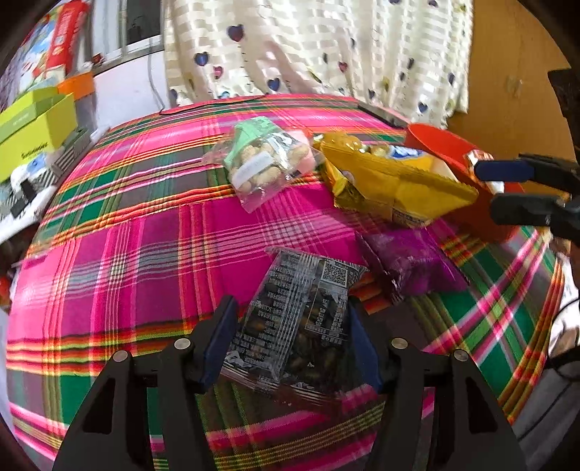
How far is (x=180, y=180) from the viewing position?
0.689 feet

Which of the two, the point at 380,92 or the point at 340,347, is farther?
the point at 380,92

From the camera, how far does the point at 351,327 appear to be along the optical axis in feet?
0.322

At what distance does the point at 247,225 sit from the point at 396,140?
0.334 meters

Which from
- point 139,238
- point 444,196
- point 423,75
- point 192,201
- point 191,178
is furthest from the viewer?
point 423,75

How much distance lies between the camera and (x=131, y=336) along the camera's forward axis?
10.3 centimetres

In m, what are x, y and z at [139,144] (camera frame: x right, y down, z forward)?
(-0.254, -0.167, 0.289)

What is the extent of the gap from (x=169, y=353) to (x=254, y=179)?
0.440 ft

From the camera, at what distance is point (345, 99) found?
581mm

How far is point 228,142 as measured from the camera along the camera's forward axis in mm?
183

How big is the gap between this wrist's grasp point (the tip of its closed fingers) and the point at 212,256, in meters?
0.061

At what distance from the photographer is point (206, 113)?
0.391 m

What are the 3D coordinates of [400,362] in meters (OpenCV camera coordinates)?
(0.039, 0.042, 0.063)

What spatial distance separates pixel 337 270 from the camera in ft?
0.384

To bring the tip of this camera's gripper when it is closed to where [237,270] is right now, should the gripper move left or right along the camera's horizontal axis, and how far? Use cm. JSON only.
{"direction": "left", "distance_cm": 3.3}

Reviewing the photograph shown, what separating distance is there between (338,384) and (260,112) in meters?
0.449

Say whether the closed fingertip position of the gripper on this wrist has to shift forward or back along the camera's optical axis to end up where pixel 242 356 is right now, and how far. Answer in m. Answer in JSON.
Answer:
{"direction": "back", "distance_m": 0.033}

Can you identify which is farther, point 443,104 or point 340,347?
point 443,104

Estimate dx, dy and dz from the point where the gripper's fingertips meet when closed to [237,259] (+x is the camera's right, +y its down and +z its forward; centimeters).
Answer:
(-3.4, -2.4, 1.7)

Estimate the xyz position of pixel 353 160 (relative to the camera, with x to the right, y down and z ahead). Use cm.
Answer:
(4.2, -5.4, 13.3)

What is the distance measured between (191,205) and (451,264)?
20.9 cm

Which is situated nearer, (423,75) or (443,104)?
(423,75)

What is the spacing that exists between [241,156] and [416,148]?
191 mm

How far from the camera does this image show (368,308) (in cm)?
12.8

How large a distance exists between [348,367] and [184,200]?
0.608 feet

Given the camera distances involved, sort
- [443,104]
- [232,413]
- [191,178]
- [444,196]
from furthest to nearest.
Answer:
[443,104], [191,178], [444,196], [232,413]

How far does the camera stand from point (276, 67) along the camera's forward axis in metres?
0.517
